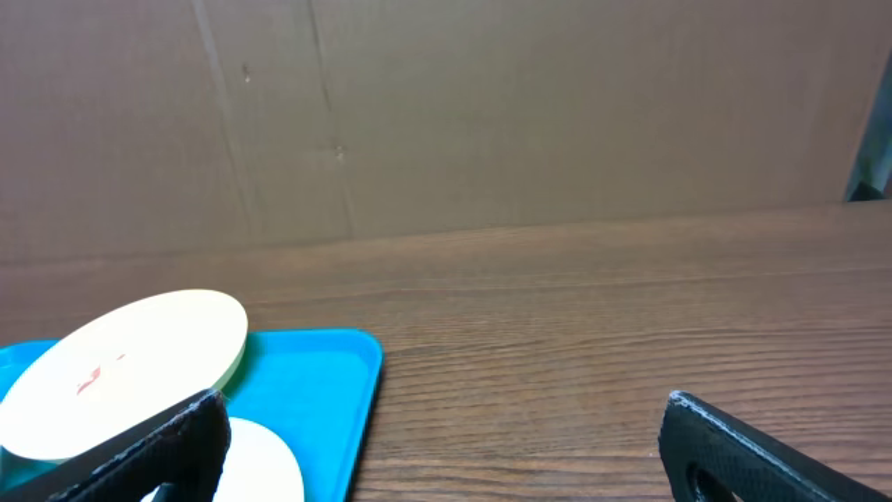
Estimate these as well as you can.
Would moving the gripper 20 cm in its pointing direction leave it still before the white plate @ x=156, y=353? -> Yep.
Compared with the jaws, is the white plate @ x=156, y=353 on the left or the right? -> left
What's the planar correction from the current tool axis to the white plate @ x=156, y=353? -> Left by 26.6 cm / down by 18.9 cm.
